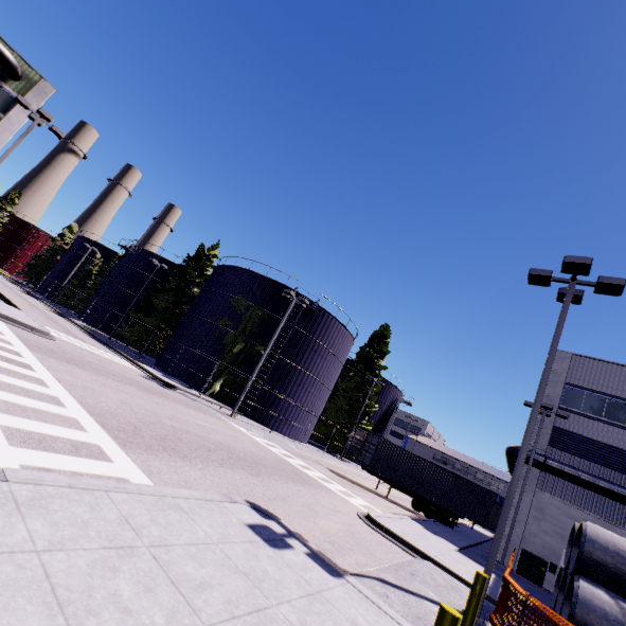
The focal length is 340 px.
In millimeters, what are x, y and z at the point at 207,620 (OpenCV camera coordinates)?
(-1082, 3116, 3405)

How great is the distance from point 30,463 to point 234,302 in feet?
89.7

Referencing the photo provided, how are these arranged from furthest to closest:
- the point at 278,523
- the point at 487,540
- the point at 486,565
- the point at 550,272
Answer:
the point at 487,540
the point at 550,272
the point at 486,565
the point at 278,523

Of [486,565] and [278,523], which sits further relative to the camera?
[486,565]

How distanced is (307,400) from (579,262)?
86.0ft

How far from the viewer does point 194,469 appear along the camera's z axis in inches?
345

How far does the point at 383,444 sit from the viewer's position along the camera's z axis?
24921 mm

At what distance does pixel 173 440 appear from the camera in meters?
10.5

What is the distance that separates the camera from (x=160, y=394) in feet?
59.4

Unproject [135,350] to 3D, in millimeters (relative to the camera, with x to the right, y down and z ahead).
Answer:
(-21941, 4558, 41066)

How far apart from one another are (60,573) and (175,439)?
821 cm

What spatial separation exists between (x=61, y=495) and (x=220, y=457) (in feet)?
25.7

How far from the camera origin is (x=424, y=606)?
7.41 metres

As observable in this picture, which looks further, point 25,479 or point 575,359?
point 575,359

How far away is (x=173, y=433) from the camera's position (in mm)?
11274

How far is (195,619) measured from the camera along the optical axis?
10.9 feet

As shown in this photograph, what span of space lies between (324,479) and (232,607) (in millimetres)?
16259

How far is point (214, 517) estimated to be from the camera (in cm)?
587

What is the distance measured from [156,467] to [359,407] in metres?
36.7

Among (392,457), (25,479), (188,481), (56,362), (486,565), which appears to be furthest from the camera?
(392,457)

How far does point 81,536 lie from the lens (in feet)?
11.9

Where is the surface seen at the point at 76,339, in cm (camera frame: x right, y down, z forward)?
(-1615, 181, 2270)

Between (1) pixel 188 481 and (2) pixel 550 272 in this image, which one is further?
(2) pixel 550 272
